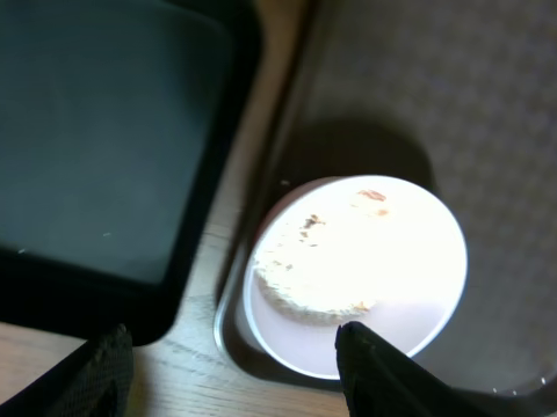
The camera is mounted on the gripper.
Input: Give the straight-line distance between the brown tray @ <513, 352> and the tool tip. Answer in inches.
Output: The brown tray @ <513, 352> is 12.0 inches away.
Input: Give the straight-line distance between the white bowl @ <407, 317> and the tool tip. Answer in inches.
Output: The white bowl @ <407, 317> is 6.8 inches away.
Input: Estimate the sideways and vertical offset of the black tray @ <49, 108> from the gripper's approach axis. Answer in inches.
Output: The in-plane displacement from the gripper axis to the black tray @ <49, 108> amounts to 3.8 inches to the left and 1.3 inches up.
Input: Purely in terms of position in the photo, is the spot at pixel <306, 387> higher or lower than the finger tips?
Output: The spot at pixel <306, 387> is lower in the photo.
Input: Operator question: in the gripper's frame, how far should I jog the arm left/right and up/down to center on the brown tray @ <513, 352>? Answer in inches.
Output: The sideways and vertical offset from the gripper's axis to the brown tray @ <513, 352> is 8.6 inches to the right and 6.1 inches down.
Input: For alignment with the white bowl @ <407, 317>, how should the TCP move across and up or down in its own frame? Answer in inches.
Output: It's 4.2 inches to the right and 3.4 inches down in the gripper's frame.
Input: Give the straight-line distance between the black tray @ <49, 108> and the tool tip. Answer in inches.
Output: The black tray @ <49, 108> is 6.6 inches away.
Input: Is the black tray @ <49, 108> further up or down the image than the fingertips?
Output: In the image, the black tray @ <49, 108> appears further up.
